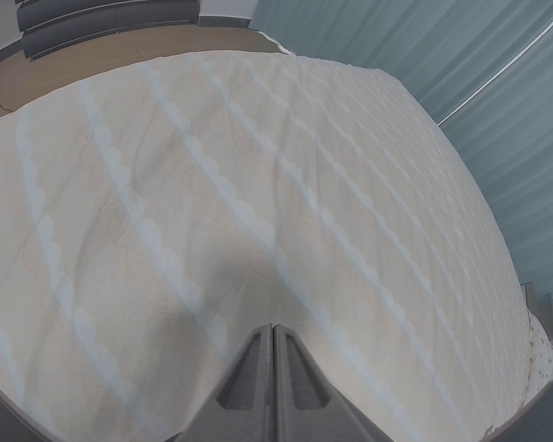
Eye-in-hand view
Where along the depth axis is the spot at (181, 253), counting from the camera in centimetres? A rough figure will do. Format: JSON
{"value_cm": 14}
Where along the depth axis is the spot at (171, 343), counting from the camera in centimetres? A rough figure will do. Format: JSON
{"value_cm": 11}
Where along the depth axis is the spot at (242, 115), counting from the camera in centimetres? A rough figure will do. Format: JSON
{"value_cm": 23}
Where along the depth axis is the spot at (112, 71), counting from the camera in centimetres? A rough figure will do. Format: JSON
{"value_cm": 17}
Where along the depth axis is the spot at (414, 370), counting from the camera in centimetres? A rough figure will do. Format: JSON
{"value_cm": 18}
Where along the depth axis is the spot at (426, 257), counting from the camera in centimetres? A rough figure will do. Format: JSON
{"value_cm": 27}
What is the depth value of the spot at (206, 302) in centimetres? A rough figure will do. Format: JSON
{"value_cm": 14}
